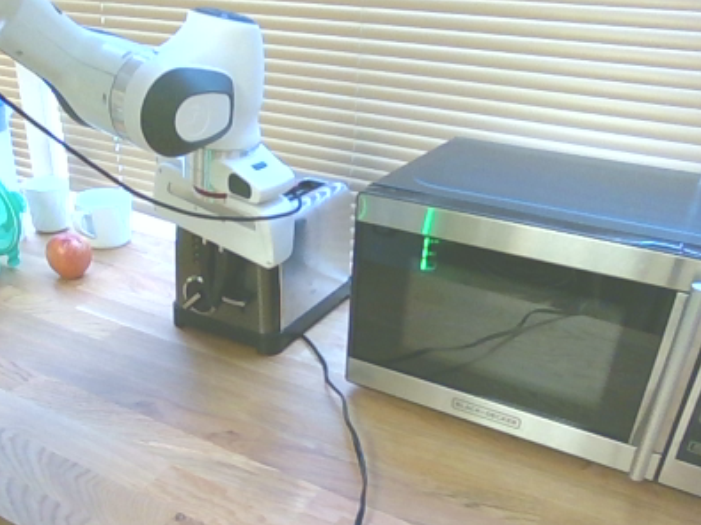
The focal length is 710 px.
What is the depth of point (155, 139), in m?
0.657
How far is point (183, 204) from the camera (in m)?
0.843
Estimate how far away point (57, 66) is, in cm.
67.4
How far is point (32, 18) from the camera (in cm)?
62.7
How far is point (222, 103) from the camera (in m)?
0.676
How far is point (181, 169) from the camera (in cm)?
82.0
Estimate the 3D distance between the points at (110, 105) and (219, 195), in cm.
16.0
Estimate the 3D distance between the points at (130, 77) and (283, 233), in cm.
22.1
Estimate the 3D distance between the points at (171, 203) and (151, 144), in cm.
19.6
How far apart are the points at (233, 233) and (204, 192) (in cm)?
5.5
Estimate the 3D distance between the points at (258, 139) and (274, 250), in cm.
12.0
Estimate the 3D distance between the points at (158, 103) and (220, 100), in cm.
6.5
